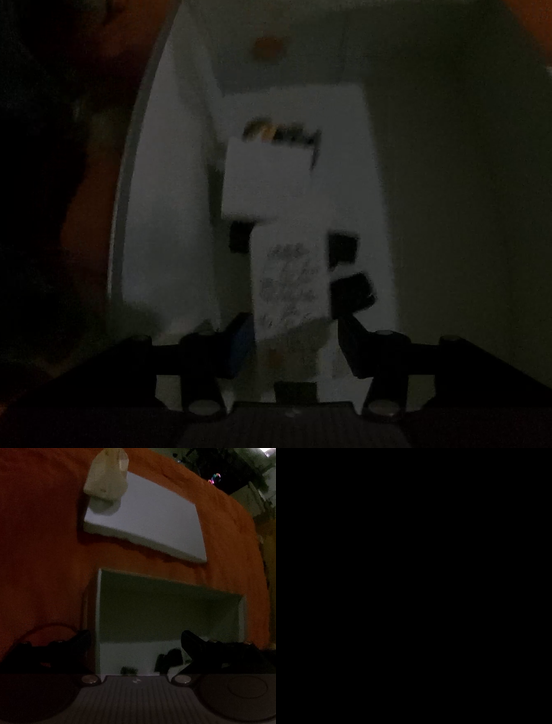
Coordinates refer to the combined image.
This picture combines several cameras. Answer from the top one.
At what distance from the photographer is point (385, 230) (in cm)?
23.4

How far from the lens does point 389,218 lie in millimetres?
235

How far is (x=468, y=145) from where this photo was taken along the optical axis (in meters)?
0.234

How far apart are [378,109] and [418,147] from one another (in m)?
0.050

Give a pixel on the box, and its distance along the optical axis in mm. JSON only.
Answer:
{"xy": [481, 197], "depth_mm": 225}

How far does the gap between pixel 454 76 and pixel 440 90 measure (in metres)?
0.027

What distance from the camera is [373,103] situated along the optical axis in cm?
25.5

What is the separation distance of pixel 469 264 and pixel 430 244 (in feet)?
0.130

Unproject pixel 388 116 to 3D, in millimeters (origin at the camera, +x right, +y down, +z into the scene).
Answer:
(99, -99, 251)

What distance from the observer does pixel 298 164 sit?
0.207 metres

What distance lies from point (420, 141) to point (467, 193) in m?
0.061

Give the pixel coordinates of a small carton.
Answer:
(269, 176)

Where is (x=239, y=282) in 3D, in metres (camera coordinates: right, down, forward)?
(-0.030, 0.047, 0.240)

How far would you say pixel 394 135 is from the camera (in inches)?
9.73

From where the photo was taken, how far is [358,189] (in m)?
0.245

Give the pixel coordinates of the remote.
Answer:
(290,287)

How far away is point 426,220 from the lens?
0.753 feet
